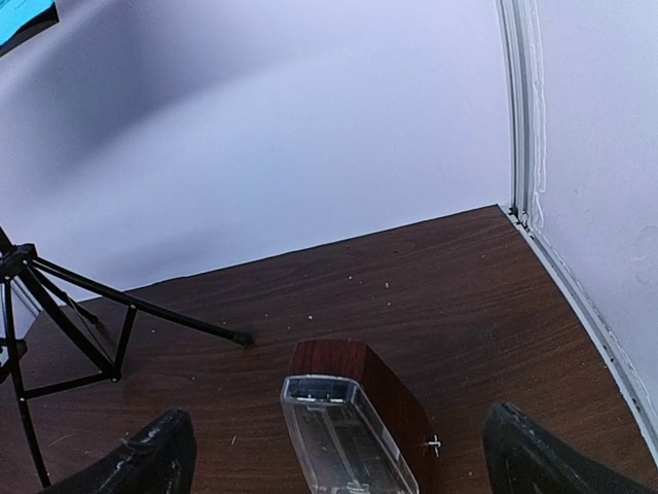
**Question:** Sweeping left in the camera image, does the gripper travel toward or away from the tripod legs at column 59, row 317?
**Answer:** toward

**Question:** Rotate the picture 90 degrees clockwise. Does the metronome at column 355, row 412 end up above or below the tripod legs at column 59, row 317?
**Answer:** below

